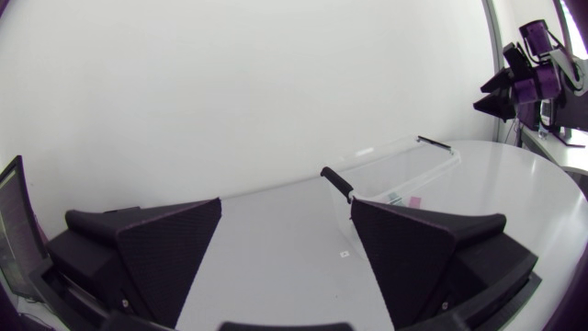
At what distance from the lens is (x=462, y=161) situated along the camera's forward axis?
1.925ft

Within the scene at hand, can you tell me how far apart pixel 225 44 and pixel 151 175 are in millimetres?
539

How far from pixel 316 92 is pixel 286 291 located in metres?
0.579

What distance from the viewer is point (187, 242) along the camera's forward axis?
6.9 centimetres

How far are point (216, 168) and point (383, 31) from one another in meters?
0.796

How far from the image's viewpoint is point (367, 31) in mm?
621

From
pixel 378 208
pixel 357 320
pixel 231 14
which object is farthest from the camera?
pixel 231 14

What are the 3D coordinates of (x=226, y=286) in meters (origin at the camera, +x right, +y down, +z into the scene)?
(-0.125, 0.290, 0.362)

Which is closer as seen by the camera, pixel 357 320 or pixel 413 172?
pixel 357 320

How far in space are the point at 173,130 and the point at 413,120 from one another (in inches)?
36.91

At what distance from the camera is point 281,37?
594mm

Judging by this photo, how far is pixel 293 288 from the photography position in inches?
13.42

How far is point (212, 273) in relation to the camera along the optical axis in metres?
0.401

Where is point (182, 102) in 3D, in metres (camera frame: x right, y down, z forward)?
(-0.337, -0.155, 0.611)

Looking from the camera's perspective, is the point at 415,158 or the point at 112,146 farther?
the point at 112,146

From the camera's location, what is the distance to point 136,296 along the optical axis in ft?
0.123

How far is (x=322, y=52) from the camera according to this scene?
0.629 m

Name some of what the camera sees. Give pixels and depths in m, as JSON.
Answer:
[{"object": "container", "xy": [403, 154], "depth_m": 0.492}]
